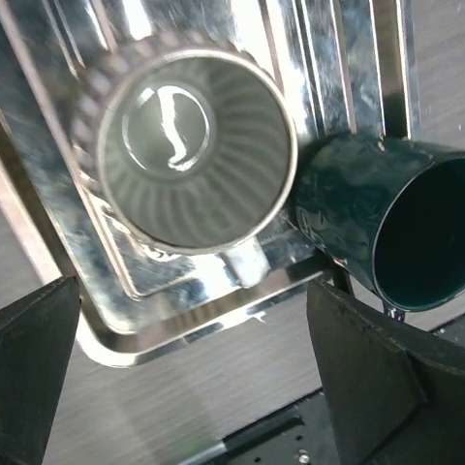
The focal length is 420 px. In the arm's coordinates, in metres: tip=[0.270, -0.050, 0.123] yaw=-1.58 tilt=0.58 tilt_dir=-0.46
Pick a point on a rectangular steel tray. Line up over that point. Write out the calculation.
Rectangular steel tray: pixel (6, 52)
Spot straight below the gripper: (169, 247)
Offset right in the picture ≈ -0.064 m
Offset up in the picture ≈ 0.081 m
Picture right, in the arm's axes = (cos(yaw), sin(yaw)) = (cos(-1.58), sin(-1.58)) = (-0.009, -1.000)
Picture up, in the arm's axes = (-sin(yaw), cos(yaw)) = (1.000, -0.009)
Move = offset right × picture right + offset up × picture up = -0.064 × (-0.009, -1.000) + 0.081 × (1.000, -0.009) = (0.082, 0.063) m
Target = tip + move = (0.270, -0.050) + (0.082, 0.063) = (0.352, 0.013) m
Distance to move = √(0.082² + 0.063²) = 0.103 m
Already lined up (within 0.02 m)? 0.103 ≥ 0.02, so no
